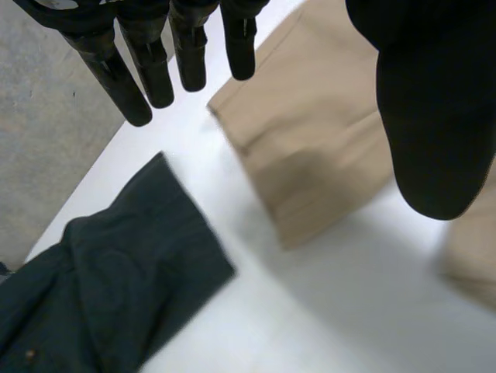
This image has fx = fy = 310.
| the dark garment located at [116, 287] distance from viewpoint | 30.3 cm. |
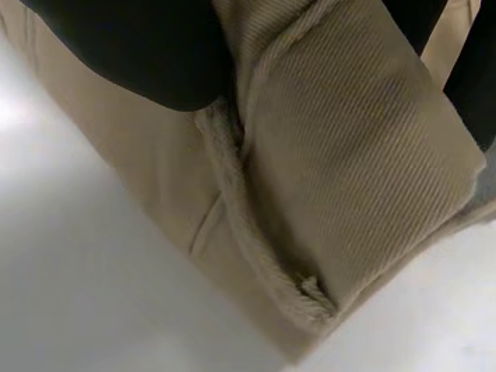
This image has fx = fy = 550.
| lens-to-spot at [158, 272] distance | 16.5 cm. |
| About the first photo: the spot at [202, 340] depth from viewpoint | 24.7 cm. |
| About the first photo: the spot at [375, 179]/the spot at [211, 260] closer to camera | The spot at [375, 179]. |
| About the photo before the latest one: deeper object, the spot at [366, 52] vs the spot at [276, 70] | The spot at [276, 70]. |
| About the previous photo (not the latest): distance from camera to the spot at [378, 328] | 18.5 cm. |
